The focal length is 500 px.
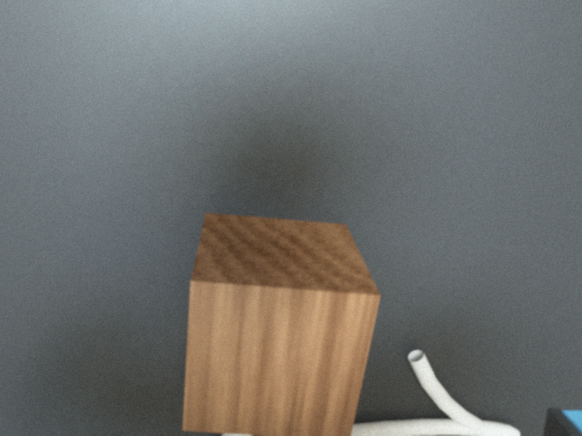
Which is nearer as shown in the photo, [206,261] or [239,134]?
[206,261]

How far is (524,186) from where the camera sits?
0.160 metres

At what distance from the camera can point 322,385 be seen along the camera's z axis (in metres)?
0.127

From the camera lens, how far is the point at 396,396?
186 mm

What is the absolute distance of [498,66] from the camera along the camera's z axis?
146 millimetres

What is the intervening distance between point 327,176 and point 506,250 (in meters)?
0.064

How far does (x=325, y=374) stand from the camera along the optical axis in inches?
4.96

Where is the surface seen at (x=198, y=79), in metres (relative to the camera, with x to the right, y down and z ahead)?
(-0.026, -0.039, 0.140)

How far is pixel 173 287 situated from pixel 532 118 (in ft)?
0.397

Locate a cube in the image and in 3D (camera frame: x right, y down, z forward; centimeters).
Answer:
(276, 328), at (-0.3, 2.6, 12.0)

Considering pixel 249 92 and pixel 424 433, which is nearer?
pixel 249 92

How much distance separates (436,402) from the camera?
183 millimetres

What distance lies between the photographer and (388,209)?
15.9 cm

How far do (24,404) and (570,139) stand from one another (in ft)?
0.661

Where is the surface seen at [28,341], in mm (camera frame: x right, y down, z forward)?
(-89, 42, 166)

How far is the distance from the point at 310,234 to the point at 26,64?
93 mm

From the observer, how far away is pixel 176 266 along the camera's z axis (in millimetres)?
161

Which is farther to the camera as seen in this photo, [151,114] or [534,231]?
[534,231]
